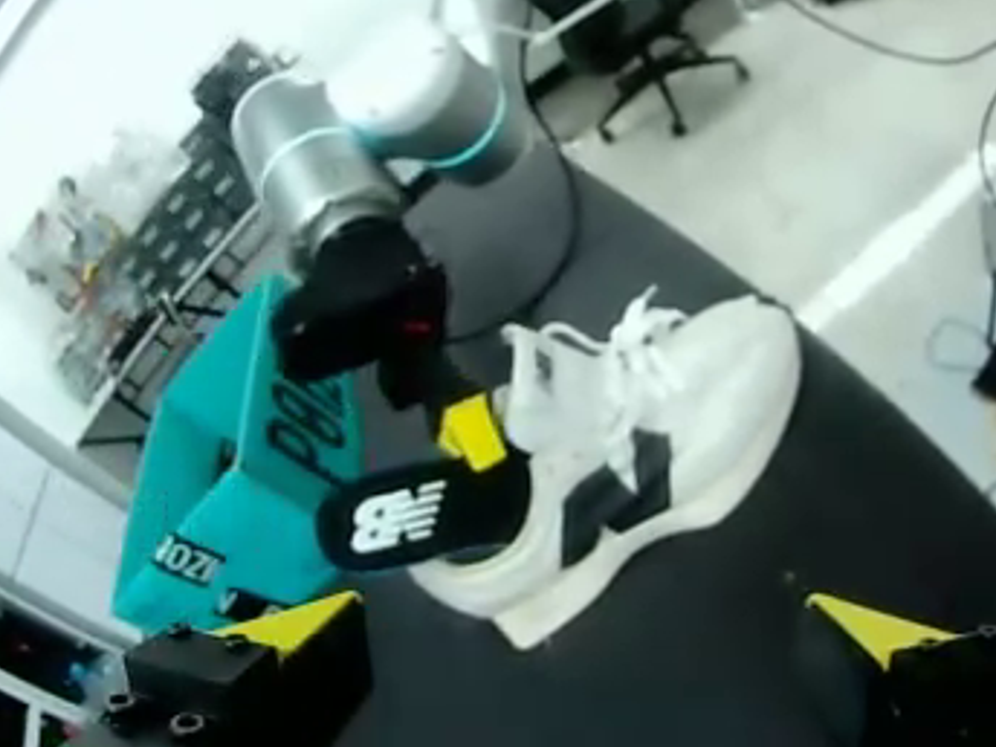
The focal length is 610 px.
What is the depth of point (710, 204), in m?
1.853
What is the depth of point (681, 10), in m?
2.006
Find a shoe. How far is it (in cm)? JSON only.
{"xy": [647, 429], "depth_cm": 35.3}
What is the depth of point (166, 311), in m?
2.469
